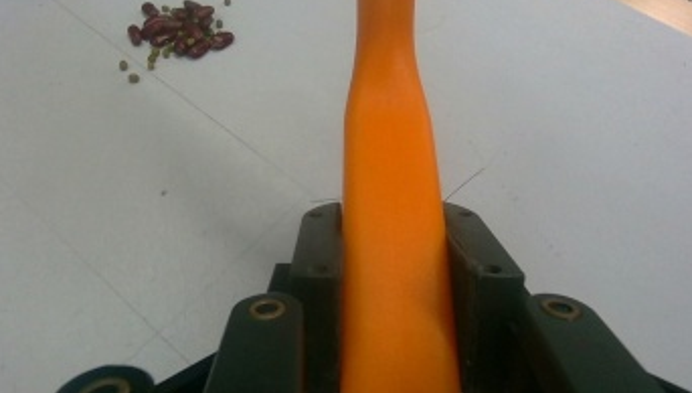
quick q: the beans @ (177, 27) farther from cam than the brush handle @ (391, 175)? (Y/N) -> Y
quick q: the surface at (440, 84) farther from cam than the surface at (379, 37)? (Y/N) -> Y
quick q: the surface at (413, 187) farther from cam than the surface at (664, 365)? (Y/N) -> N
